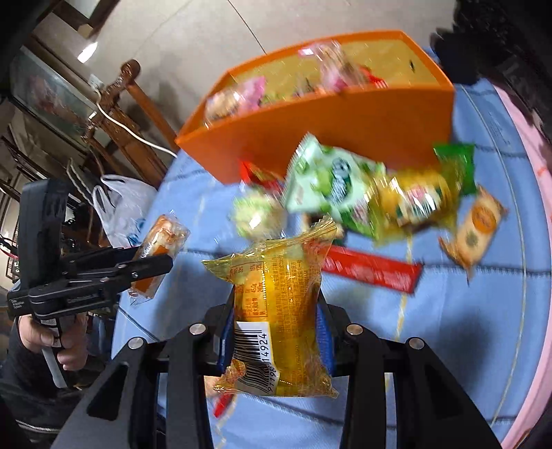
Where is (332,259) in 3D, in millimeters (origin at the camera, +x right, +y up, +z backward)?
(56, -25, -205)

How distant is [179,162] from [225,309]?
493 millimetres

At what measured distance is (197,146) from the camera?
267 mm

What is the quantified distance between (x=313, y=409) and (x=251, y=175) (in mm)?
270

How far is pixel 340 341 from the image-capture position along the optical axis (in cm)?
7.0

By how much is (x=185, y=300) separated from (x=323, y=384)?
0.853 feet

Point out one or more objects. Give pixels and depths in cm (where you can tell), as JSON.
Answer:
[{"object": "tan biscuit packet", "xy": [476, 225]}, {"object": "orange box", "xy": [331, 138], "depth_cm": 20.6}, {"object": "white plastic bag", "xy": [117, 204], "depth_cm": 63.8}, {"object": "yellow snack packet", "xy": [279, 311], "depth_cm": 9.5}, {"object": "wooden chair", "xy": [150, 110], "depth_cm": 45.5}, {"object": "red bar", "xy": [373, 269], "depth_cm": 18.2}]

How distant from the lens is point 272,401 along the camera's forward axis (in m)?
0.18

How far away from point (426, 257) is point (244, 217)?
0.680ft

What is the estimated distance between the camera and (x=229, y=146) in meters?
0.25

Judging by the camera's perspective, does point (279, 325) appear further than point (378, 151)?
No

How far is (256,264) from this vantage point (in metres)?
0.10

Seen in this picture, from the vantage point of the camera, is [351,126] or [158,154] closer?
[351,126]

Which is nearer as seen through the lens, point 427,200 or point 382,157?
point 427,200

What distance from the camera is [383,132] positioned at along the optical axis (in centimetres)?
17.5

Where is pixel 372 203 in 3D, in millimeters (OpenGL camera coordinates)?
(97, 31, -197)

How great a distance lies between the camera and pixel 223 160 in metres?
0.29

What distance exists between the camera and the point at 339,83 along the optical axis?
6.47 inches
